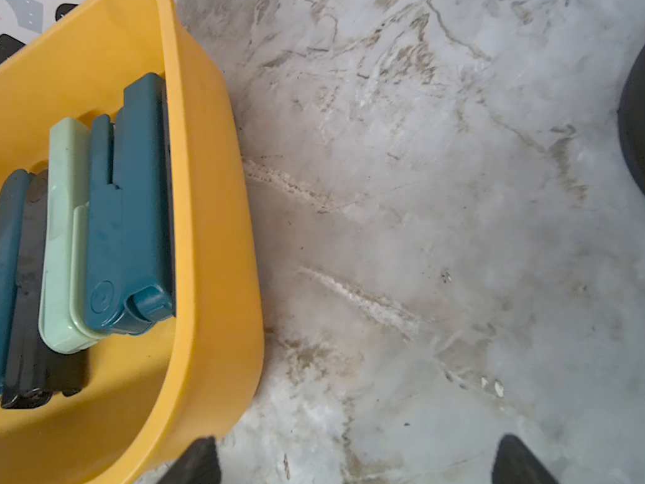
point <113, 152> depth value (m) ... 0.270
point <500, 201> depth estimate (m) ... 0.178
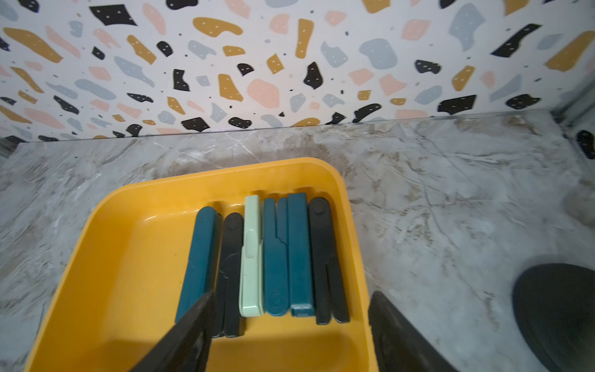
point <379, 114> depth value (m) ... 0.394
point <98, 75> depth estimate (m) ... 0.357
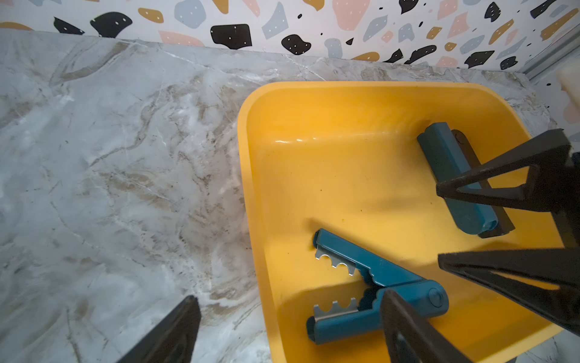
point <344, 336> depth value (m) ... 0.167
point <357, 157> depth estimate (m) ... 0.262
